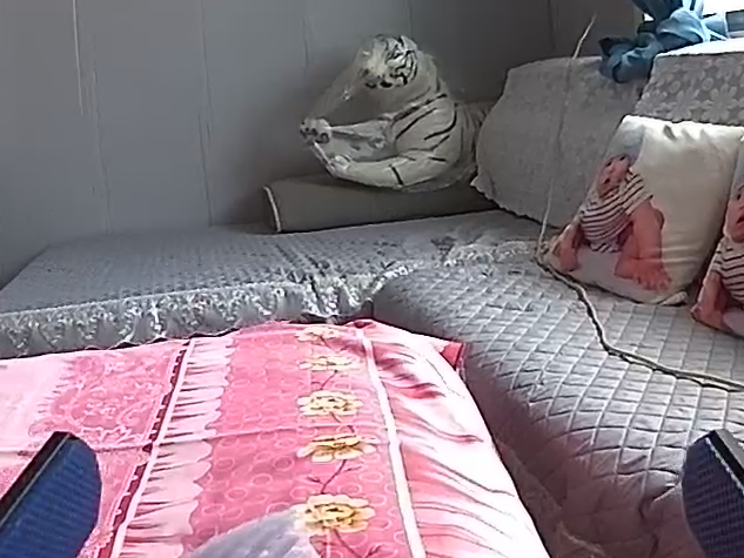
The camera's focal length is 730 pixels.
### Wider than 3 feet? I mean the plush tiger.
no

